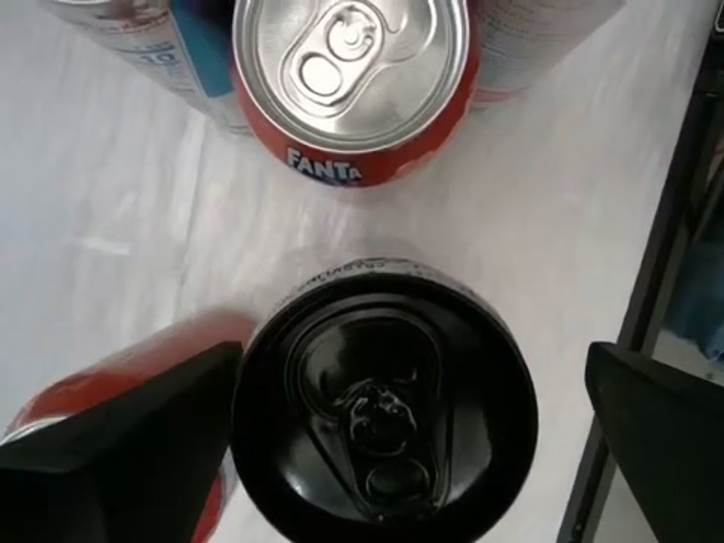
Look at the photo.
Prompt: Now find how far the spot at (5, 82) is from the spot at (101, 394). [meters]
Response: 0.191 m

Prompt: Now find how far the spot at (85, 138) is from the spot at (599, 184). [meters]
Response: 0.248 m

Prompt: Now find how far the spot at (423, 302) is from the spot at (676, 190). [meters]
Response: 0.209 m

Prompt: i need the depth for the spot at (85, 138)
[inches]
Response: 9.2 in

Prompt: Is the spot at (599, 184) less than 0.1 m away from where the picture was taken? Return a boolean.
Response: False

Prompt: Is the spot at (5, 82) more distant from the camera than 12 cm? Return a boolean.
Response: True

